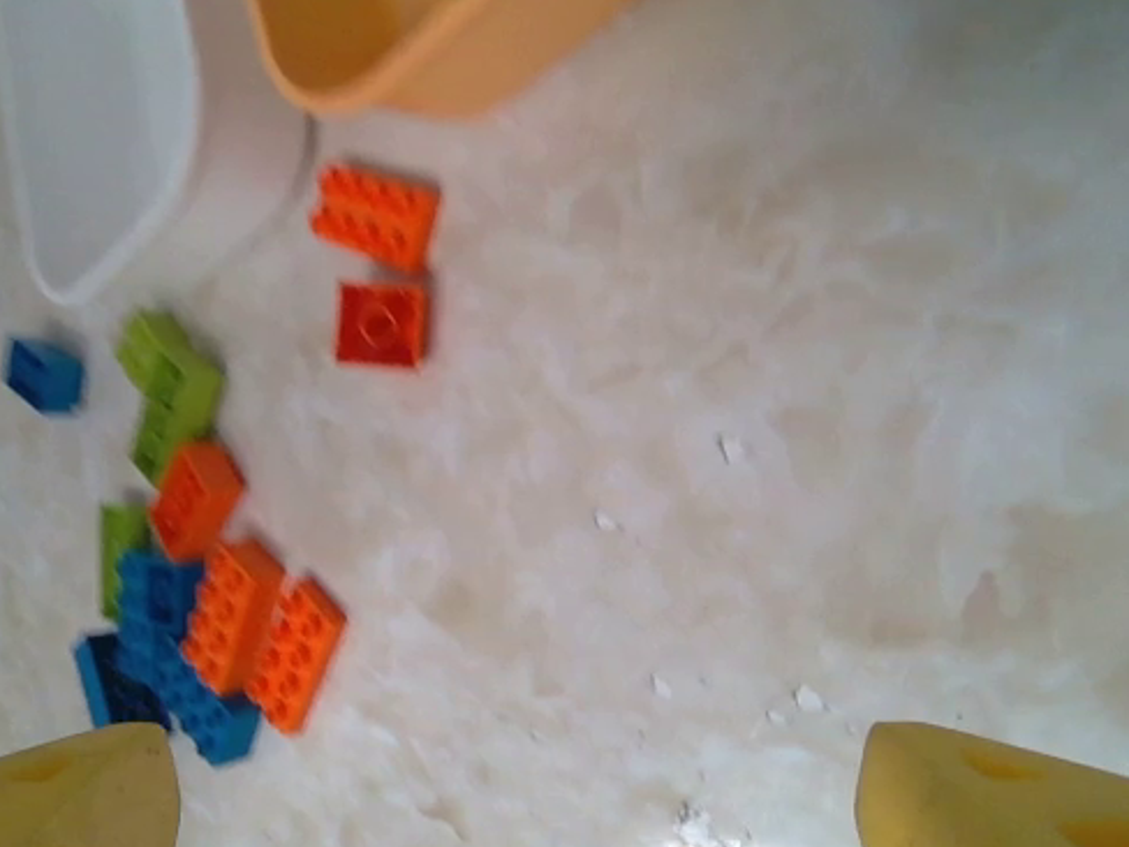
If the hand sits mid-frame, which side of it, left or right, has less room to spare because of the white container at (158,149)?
Left.

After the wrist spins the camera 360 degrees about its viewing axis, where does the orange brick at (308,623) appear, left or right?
Left.

